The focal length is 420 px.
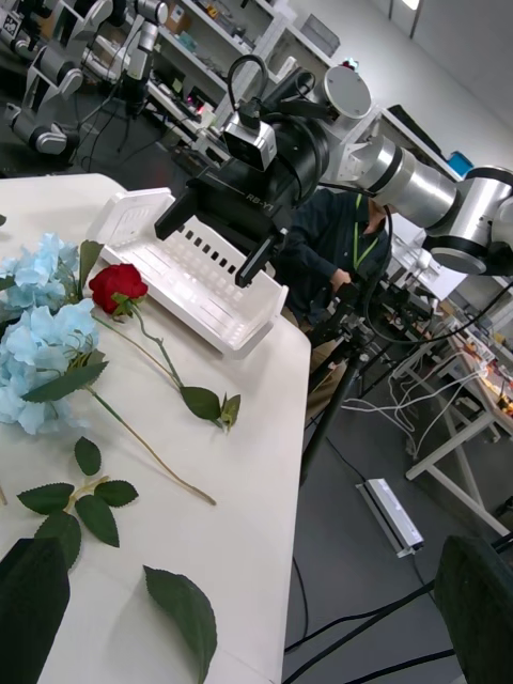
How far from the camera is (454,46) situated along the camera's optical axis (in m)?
4.808

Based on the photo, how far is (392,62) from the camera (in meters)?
5.308

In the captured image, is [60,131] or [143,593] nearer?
[143,593]

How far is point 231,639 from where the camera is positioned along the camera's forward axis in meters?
0.411

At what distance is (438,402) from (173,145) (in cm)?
426.9

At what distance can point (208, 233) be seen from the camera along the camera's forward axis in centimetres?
96.0

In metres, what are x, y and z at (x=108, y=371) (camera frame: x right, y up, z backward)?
(-0.201, -0.040, -0.578)

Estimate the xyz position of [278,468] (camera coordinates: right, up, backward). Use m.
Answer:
(0.038, -0.200, -0.663)

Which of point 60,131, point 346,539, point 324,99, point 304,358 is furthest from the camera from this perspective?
point 60,131

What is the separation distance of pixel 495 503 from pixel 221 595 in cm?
331.9

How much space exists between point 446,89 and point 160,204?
5.839 m

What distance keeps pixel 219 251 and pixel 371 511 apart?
1.787m

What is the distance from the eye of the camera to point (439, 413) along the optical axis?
3.902 meters

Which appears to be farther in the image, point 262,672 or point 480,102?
point 480,102

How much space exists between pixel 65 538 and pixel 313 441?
3.519ft

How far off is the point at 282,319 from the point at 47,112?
1.935 m

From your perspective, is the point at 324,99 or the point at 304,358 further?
the point at 304,358

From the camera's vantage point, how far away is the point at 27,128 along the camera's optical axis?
214.6cm

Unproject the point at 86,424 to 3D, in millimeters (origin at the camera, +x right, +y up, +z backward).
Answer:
(-192, -94, -477)

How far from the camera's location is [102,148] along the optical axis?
11.604 feet

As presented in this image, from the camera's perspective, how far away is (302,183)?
0.434 metres

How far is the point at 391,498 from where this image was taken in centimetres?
225.6

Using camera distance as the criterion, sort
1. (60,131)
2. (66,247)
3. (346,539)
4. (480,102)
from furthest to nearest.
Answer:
1. (480,102)
2. (60,131)
3. (346,539)
4. (66,247)
